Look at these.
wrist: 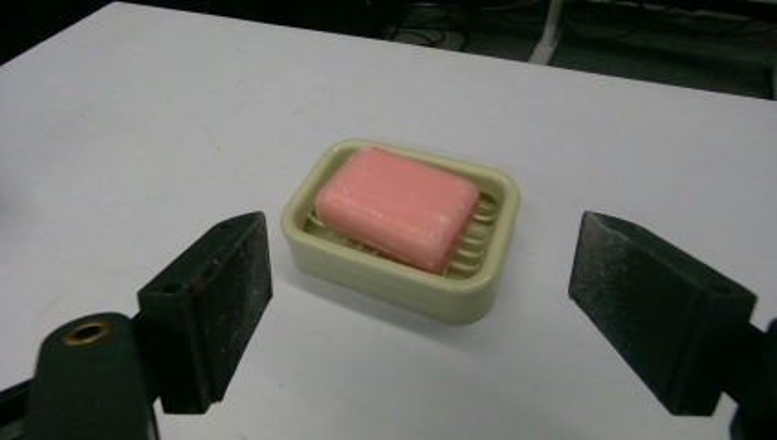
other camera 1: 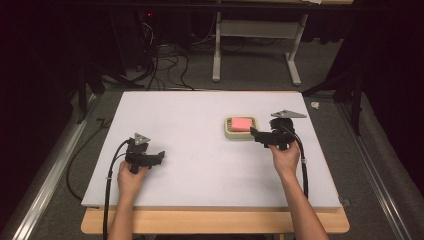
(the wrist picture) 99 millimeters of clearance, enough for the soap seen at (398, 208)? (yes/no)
yes
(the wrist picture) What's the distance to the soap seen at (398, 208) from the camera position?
203 millimeters
